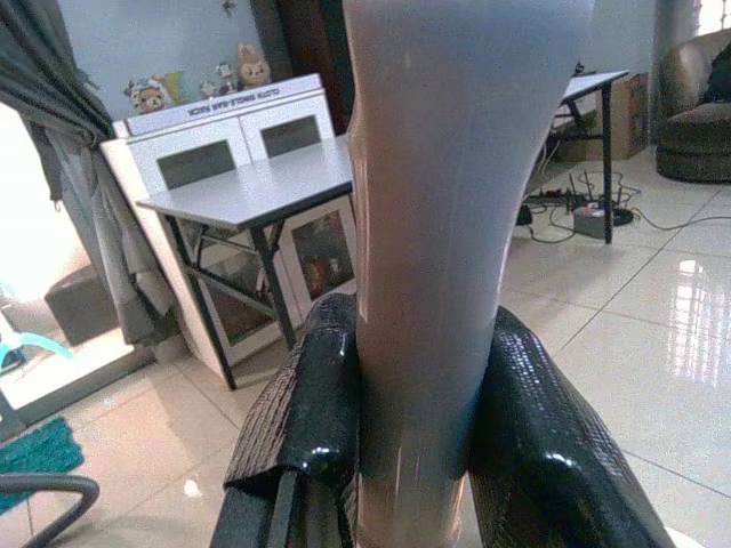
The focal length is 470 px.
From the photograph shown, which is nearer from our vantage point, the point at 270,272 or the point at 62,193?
the point at 270,272

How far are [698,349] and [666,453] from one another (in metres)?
0.344

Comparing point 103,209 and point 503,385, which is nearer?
point 503,385

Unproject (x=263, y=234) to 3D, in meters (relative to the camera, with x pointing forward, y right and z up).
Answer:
(0.859, -0.195, 0.072)

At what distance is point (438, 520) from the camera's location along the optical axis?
8.3cm

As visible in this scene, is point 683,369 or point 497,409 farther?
point 683,369

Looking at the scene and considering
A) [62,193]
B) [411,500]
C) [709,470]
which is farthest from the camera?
[62,193]

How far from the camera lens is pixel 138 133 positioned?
1186mm

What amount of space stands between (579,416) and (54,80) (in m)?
1.607

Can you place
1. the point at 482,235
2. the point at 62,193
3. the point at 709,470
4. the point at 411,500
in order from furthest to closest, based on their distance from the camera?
the point at 62,193 → the point at 709,470 → the point at 411,500 → the point at 482,235

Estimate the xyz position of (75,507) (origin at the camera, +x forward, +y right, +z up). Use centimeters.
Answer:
(103.8, -65.6, -52.4)

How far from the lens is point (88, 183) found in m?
1.402

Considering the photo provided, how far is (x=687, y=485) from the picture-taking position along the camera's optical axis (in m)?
0.870

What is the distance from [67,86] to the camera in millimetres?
1287

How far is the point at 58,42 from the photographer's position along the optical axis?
1.249m

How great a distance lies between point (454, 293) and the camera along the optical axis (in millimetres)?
57

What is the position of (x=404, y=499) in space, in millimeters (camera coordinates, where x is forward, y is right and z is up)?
(77, 6, -37)

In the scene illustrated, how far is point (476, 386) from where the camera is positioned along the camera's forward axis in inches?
2.65

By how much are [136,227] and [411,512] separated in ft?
5.073

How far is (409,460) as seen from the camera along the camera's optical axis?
0.071 metres

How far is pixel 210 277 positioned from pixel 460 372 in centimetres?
114.0

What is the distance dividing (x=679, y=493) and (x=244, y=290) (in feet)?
3.072

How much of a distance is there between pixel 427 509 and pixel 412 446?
0.018 meters
